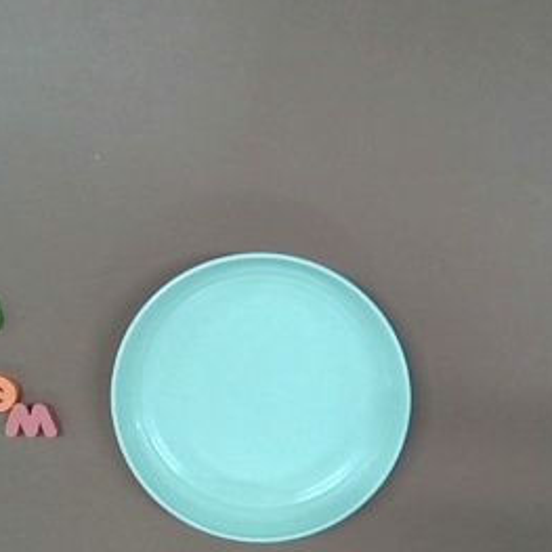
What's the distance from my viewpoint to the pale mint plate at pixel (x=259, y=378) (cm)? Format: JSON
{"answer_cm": 55.8}
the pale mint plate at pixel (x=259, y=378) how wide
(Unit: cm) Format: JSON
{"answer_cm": 19.9}
